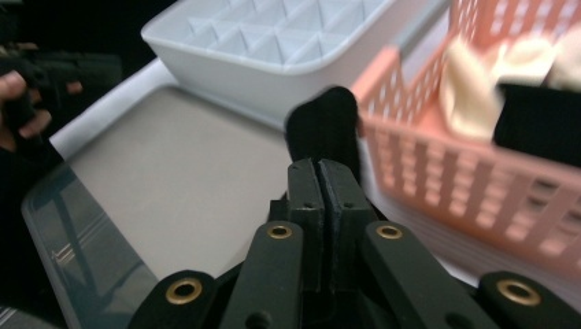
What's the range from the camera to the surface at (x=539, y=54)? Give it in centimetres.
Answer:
21.5 centimetres
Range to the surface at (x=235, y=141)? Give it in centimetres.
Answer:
31.0 centimetres
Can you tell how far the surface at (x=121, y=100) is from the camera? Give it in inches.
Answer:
17.8 inches
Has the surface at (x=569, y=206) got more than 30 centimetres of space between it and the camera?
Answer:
no
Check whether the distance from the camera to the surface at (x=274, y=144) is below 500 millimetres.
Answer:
yes
